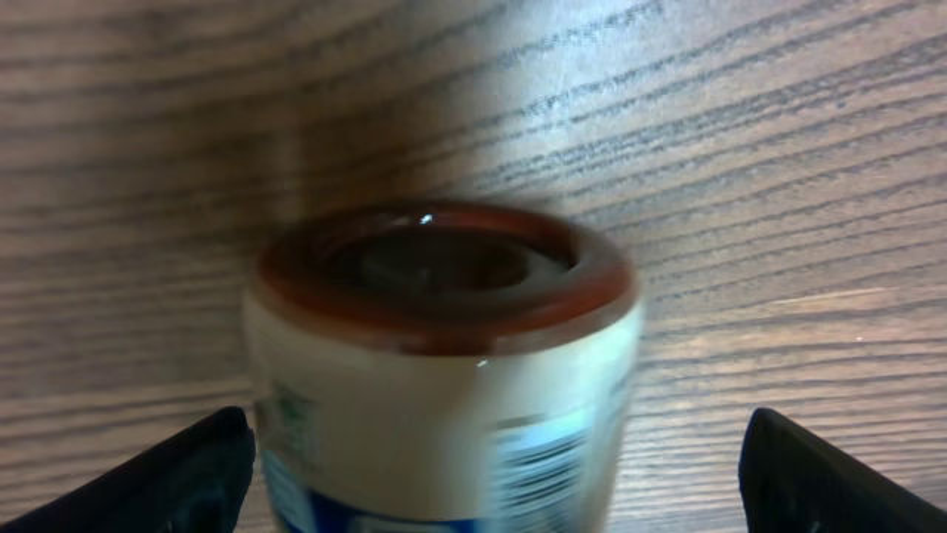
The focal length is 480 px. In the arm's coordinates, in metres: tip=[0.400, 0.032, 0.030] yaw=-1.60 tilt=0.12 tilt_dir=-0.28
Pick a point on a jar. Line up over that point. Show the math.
Jar: at (400, 456)
Spot straight below the gripper: (468, 348)
Error right in the picture ≈ -0.011 m
Error up in the picture ≈ 0.013 m (measured parallel to the ground, though from here the point appears below the landing spot)
Picture right, in the arm's axes = (cos(yaw), sin(yaw)) = (cos(-1.60), sin(-1.60)) = (-0.029, -1.000)
Picture up, in the arm's axes = (-sin(yaw), cos(yaw)) = (1.000, -0.029)
Move = error right × picture right + error up × picture up = -0.011 × (-0.029, -1.000) + 0.013 × (1.000, -0.029) = (0.013, 0.011) m
Goal = tip + move = (0.400, 0.032) + (0.013, 0.011) = (0.413, 0.043) m
Distance to move = √(0.013² + 0.011²) = 0.017 m
Lined up to begin with (within 0.02 m)? 0.017 < 0.02, so yes
